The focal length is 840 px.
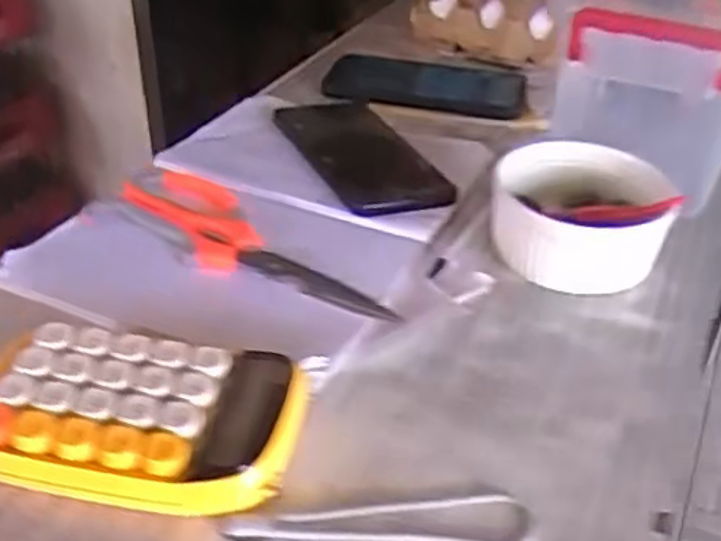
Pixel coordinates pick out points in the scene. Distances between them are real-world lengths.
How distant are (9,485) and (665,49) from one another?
0.407m

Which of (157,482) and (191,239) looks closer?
(157,482)

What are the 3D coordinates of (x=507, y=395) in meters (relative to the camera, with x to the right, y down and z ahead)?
(0.073, 0.063, 0.415)

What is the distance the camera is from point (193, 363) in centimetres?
38.7

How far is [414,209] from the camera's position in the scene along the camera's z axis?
1.750 feet

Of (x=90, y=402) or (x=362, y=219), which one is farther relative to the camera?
(x=362, y=219)

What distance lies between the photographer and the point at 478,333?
0.446 meters

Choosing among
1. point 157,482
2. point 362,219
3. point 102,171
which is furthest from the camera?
point 102,171

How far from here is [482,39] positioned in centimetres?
72.4

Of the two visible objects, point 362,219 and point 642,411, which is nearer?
point 642,411

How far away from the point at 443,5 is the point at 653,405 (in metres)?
0.475

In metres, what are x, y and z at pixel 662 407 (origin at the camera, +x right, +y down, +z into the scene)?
(0.151, 0.068, 0.414)

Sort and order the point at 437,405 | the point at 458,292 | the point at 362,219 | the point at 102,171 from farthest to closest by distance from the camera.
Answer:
the point at 102,171 → the point at 362,219 → the point at 458,292 → the point at 437,405

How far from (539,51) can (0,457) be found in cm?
56.8

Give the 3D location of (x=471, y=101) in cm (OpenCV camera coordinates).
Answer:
(9.1, -13.9, 68.8)

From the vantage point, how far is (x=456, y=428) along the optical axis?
1.292 ft

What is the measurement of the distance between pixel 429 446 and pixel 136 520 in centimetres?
13.1

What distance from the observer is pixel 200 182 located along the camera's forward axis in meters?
0.542

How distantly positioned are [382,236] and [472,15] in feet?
1.019

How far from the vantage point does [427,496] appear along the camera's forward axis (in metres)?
0.360

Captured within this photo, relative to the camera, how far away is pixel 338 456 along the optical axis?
1.231ft

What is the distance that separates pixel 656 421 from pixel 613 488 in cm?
5.4

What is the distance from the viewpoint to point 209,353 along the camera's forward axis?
39.2cm
